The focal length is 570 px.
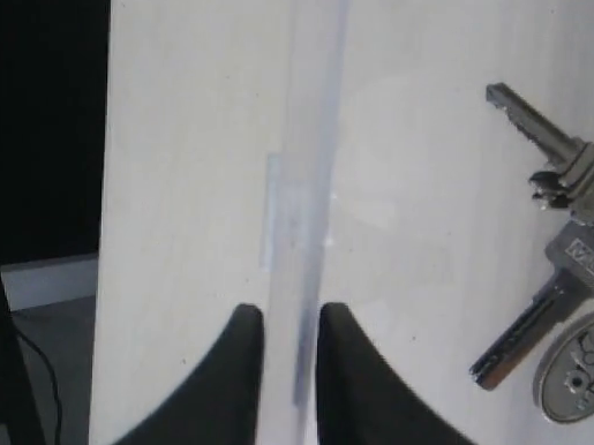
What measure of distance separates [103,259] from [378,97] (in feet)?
0.47

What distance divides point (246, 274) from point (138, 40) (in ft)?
0.37

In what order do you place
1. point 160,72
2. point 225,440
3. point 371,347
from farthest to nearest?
point 160,72 > point 371,347 > point 225,440

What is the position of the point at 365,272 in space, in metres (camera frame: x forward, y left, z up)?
(0.260, -0.031, -0.023)

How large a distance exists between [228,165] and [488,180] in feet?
0.38

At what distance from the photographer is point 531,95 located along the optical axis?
0.25 m

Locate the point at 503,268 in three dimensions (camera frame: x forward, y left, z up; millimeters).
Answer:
(260, -94, -21)

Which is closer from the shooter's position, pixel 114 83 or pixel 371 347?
pixel 371 347

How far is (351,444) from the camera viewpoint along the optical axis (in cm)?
7.6

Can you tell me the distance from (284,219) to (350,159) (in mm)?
40

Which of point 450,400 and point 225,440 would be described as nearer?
point 225,440

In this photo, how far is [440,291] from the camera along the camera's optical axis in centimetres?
26.2

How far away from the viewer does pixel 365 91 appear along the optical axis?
24.8 centimetres

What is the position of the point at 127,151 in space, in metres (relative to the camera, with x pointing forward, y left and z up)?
(0.250, 0.075, 0.031)

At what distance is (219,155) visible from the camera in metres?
0.25

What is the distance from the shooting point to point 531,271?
261mm

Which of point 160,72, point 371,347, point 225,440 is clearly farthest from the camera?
point 160,72

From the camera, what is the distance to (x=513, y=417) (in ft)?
0.89

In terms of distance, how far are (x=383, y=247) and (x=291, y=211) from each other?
1.79 inches

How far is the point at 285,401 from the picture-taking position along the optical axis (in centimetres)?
26.2

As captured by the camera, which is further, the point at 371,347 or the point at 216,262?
the point at 216,262

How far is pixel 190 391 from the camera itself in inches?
3.29

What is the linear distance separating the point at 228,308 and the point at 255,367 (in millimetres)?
161
